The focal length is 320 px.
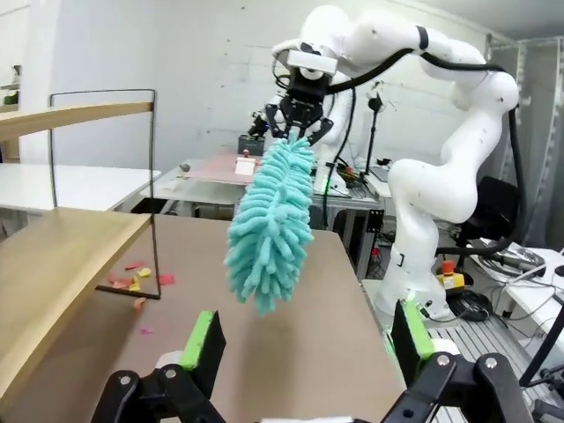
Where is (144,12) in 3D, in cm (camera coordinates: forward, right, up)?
(235.5, -127.9, 189.9)

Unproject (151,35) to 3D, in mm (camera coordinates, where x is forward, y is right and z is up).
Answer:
(2613, -1291, 1782)

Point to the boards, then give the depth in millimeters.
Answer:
(62, 256), 330 millimeters

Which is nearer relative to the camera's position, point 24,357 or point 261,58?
point 24,357

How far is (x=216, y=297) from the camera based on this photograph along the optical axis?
0.57 meters

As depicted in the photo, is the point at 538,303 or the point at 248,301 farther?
the point at 538,303

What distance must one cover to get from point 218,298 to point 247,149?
73.76 inches

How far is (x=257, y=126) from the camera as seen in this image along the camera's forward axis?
2001 millimetres

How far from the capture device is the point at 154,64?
2.86 m

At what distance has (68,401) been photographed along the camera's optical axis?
0.29m

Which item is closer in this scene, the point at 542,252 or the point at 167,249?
the point at 167,249

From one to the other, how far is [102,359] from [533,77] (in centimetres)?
376.0

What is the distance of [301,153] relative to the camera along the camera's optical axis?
39.7 centimetres

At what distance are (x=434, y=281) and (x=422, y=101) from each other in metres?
3.16

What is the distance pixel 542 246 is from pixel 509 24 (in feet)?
8.23

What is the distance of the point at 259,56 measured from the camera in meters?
3.04

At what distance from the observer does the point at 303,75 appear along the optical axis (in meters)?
0.50

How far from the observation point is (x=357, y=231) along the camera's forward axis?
206.1 cm
